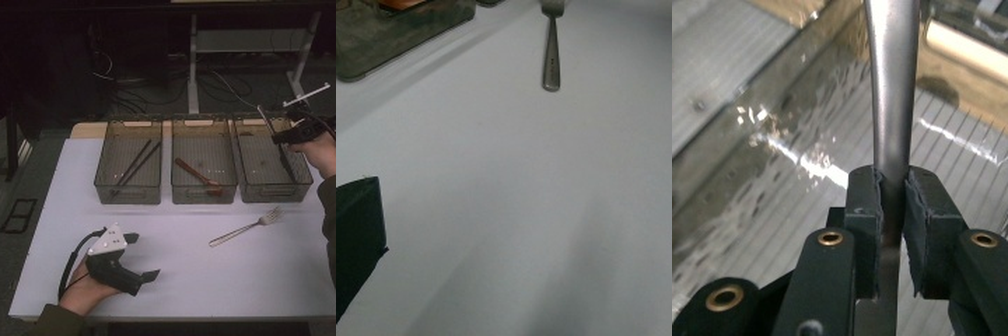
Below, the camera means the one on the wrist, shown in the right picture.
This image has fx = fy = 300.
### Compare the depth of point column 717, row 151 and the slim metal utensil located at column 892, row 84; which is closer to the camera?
The slim metal utensil located at column 892, row 84

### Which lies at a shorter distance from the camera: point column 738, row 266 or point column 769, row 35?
Point column 738, row 266

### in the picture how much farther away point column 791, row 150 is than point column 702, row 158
About 5.2 centimeters

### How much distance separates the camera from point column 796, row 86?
About 19.6 centimeters

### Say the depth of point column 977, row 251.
About 6.4 centimeters

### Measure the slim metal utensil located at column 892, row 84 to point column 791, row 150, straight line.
About 14.4 centimeters

